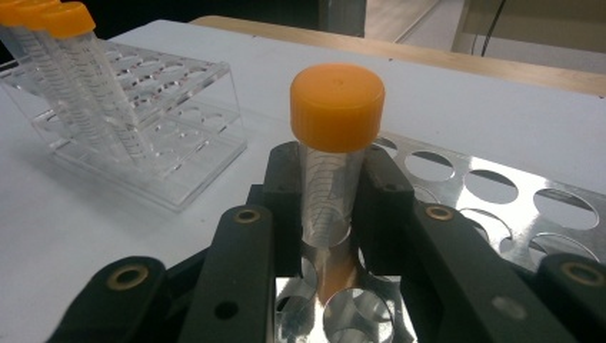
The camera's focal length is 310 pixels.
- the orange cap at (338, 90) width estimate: 17 mm.
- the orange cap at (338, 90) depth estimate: 58 mm.
